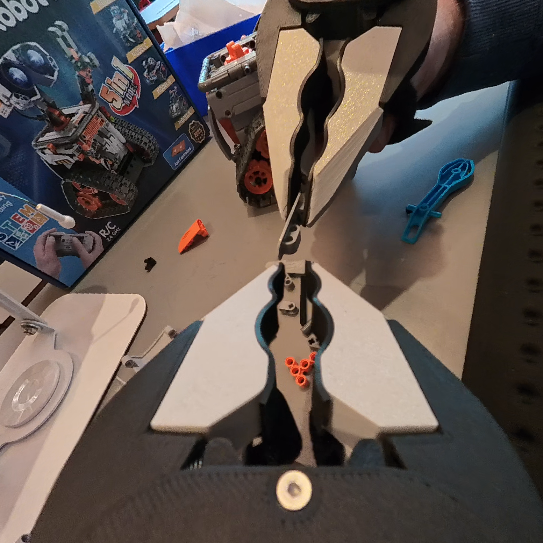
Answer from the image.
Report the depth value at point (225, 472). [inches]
I'd say 1.9 inches.
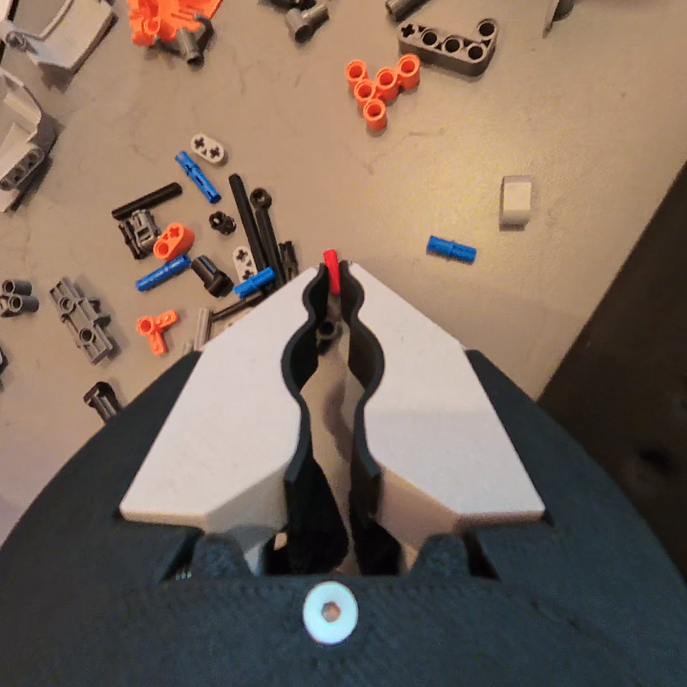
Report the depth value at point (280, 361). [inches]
I'd say 3.6 inches.
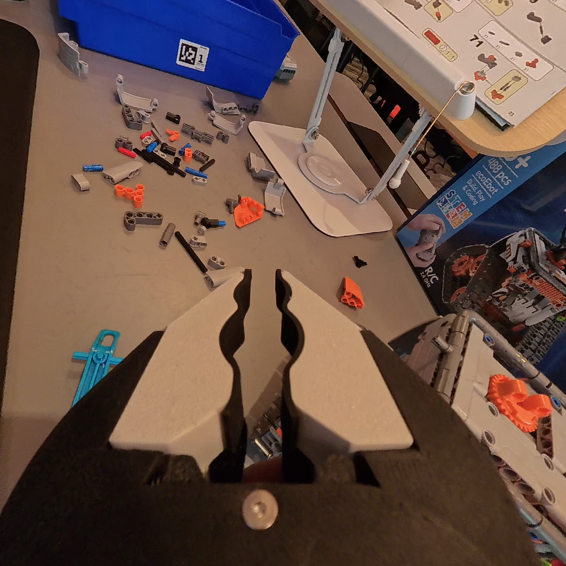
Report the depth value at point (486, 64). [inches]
I'd say 11.6 inches.
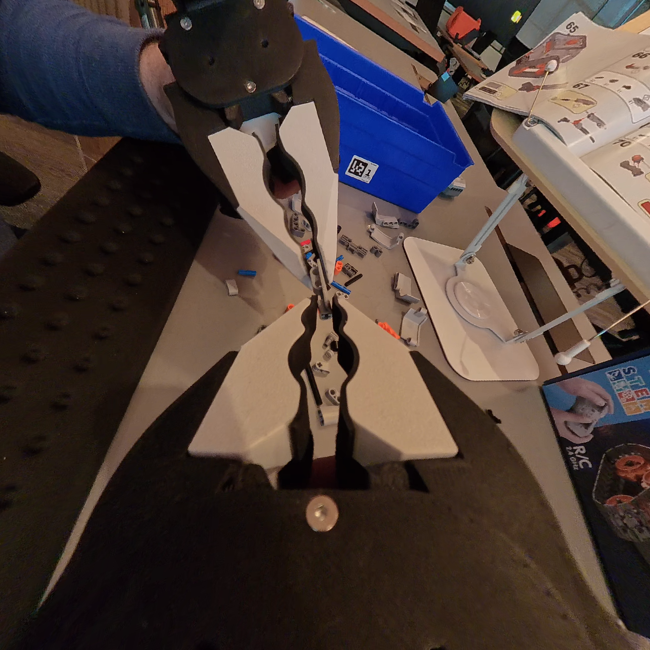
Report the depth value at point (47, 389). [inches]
I'd say 5.7 inches.
